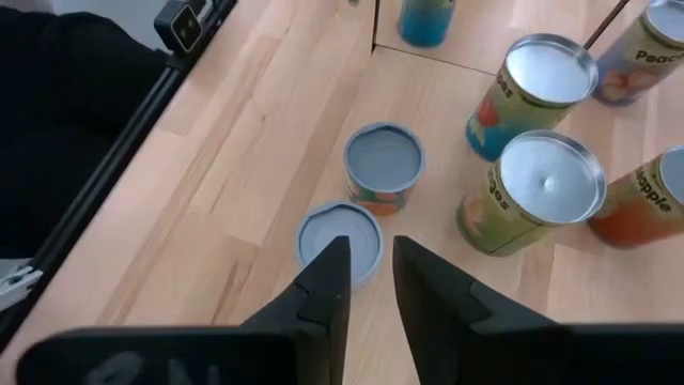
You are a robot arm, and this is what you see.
(1) Give the depth of the surface at 436,194 relative to the camera. I need it in inches. Digits only.
Solution: 13.0
(2) Which is farther from the spot the photo was taken from, the surface at 357,167 or the surface at 87,129?
Solution: surface at 87,129
(3) Distance, the surface at 436,194 to the surface at 87,129, in inches? Digits only.
Solution: 23.3
(4) Tell me which of the surface at 352,256 and the surface at 559,301 is more distant from the lens.
Solution: surface at 559,301
(5) Estimate how far from the lens the surface at 413,86 is. I need it in inches. Digits only.
Solution: 14.9
(6) the camera and the surface at 302,39 more than 40 inches apart? (Y/N)
Solution: N.
